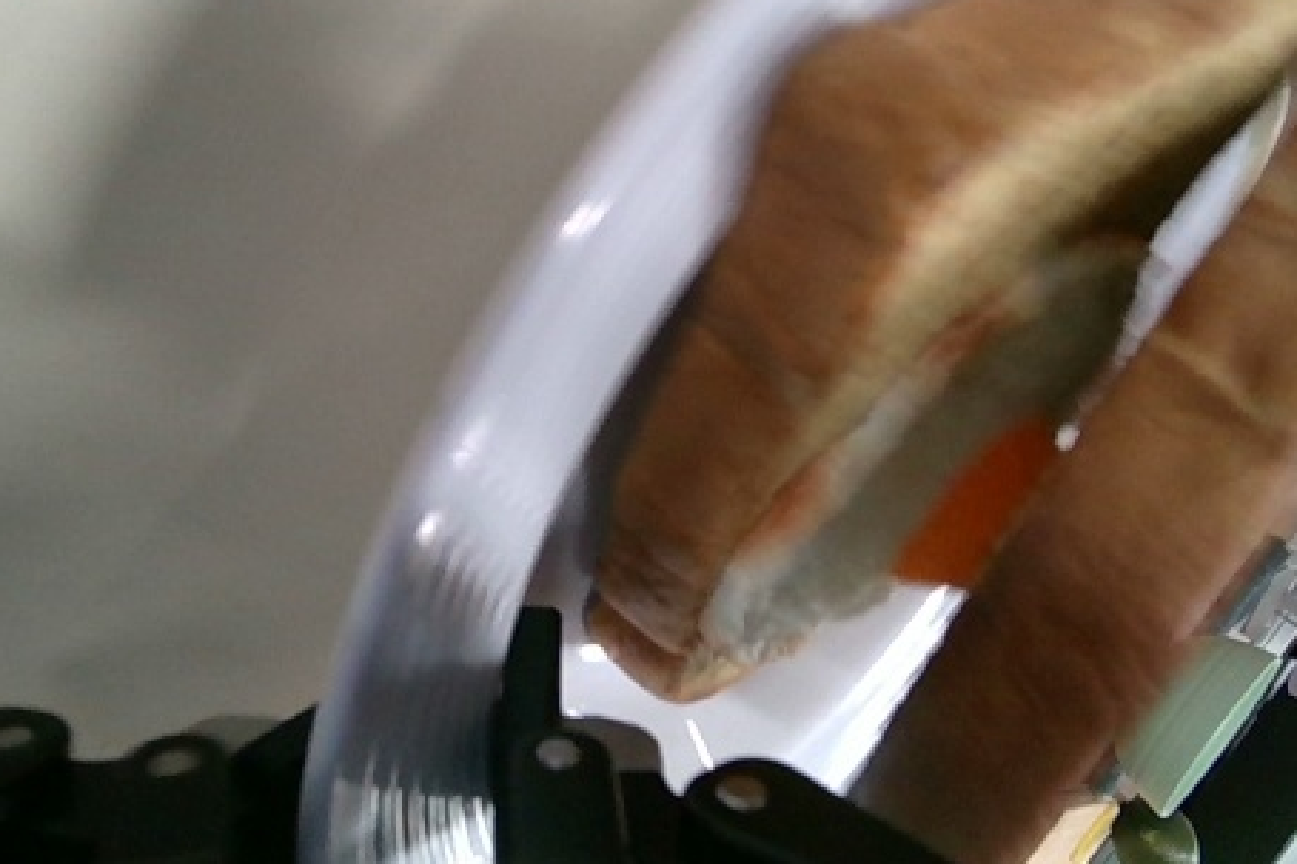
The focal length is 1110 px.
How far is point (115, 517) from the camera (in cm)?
12.9
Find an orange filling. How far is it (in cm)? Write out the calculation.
Location: (947, 551)
Endpoints: (928, 580), (1036, 419)
Size in pixels = sqrt((1036 - 928)^2 + (580 - 419)^2) = 194 px
Actual size: about 2.8 cm
Distance from the camera = focal length * actual size / size in pixels = 1110 * 2.8 / 194 = 16.0 cm
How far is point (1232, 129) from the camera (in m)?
0.14
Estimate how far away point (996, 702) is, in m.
0.14
